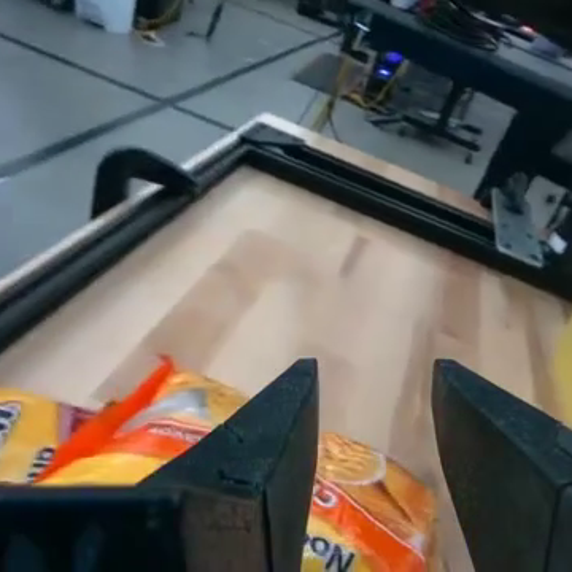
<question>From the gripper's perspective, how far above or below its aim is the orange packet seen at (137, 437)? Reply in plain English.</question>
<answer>Go 0.055 m down.</answer>
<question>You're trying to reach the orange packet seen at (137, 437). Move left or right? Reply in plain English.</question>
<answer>Hmm, left.</answer>
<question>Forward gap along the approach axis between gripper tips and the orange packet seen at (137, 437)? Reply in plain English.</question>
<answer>I'd say 0.055 m.</answer>
